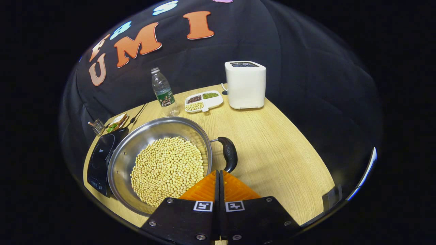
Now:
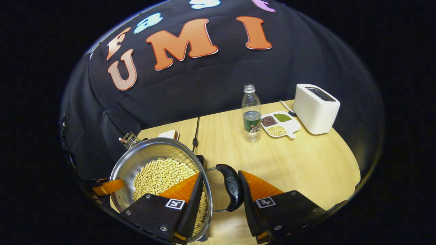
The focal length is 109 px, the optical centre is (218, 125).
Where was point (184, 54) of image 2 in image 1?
[136, 53]
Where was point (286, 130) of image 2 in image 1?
[203, 105]
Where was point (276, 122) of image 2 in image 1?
[199, 100]
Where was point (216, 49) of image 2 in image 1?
[160, 45]
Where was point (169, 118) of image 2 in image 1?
[128, 106]
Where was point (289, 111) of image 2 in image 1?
[224, 90]
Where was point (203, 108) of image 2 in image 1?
[152, 95]
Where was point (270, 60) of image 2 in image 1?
[212, 46]
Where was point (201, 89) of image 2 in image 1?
[149, 79]
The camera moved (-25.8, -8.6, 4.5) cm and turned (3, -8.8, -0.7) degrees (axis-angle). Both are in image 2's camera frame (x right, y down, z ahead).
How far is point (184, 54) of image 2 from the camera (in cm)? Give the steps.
Match in image 1: (136, 53)
Lens distortion: too large to triangulate
Estimated depth ≈ 42.8 cm
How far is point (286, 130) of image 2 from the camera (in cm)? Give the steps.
Match in image 1: (203, 105)
Lens distortion: too large to triangulate
Estimated depth ≈ 37.0 cm
